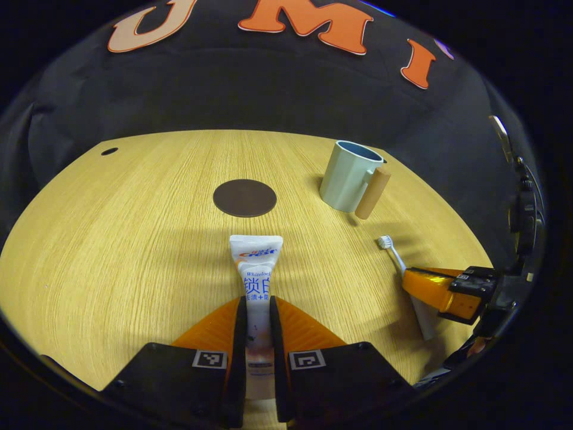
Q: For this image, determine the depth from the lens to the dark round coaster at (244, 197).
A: About 26.5cm.
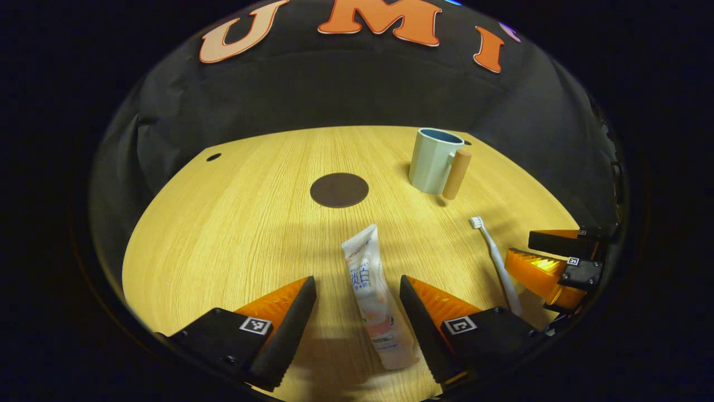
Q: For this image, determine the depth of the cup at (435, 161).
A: About 23.5cm.
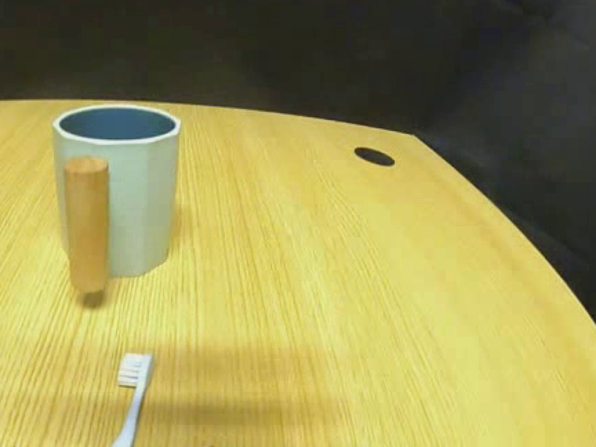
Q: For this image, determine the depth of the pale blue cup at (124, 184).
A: About 21.7cm.
